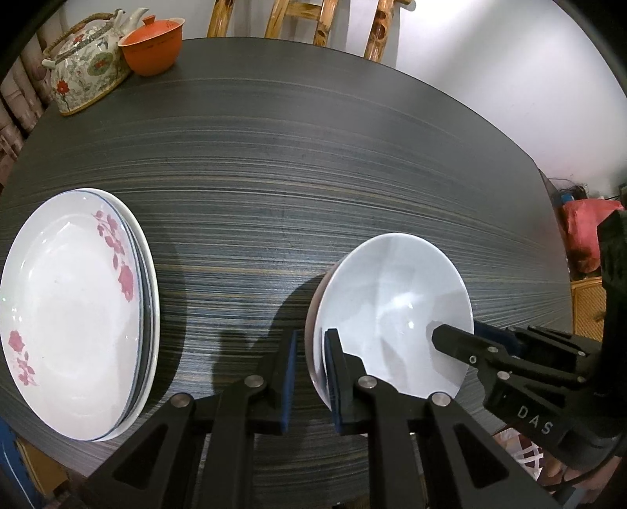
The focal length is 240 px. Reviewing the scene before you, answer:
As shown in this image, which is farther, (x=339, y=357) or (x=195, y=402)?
(x=339, y=357)

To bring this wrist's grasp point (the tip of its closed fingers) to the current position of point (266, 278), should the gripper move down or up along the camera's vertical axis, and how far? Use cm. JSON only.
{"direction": "up", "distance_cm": 2.8}

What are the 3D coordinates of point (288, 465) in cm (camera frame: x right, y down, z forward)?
(-1.6, 15.1, 13.9)

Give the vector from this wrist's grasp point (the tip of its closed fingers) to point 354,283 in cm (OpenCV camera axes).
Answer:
(2.7, -2.6, 1.1)

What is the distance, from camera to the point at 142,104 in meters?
0.175

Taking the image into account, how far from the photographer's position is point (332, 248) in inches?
7.42

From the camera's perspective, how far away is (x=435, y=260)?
0.135 m

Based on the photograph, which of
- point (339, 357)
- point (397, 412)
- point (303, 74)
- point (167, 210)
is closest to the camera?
point (397, 412)

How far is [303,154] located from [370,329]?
0.526 feet

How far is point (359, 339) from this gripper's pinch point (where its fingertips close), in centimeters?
3.8

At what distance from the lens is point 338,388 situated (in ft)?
0.245

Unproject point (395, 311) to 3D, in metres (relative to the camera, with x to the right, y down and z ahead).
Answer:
(0.058, 0.029, 0.154)

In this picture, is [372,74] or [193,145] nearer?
[193,145]

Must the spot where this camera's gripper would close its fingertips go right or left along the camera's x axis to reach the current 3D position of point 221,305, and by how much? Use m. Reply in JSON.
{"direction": "left", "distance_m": 0.060}

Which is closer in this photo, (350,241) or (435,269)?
(435,269)

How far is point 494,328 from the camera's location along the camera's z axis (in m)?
0.128

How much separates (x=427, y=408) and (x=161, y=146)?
10.30 inches

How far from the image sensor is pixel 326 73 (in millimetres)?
251

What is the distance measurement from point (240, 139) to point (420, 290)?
0.647 ft

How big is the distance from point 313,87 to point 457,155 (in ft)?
0.736

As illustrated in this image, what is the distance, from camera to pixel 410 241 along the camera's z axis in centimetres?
13.1

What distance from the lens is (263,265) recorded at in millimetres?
172

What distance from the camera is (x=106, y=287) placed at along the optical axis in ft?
0.429

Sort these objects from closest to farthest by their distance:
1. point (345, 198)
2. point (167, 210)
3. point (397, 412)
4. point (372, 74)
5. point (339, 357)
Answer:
point (397, 412)
point (339, 357)
point (167, 210)
point (345, 198)
point (372, 74)

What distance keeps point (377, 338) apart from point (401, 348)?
20 mm

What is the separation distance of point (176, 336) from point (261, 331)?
0.061 metres

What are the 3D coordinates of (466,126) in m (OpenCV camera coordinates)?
(0.295, -0.270, 0.322)
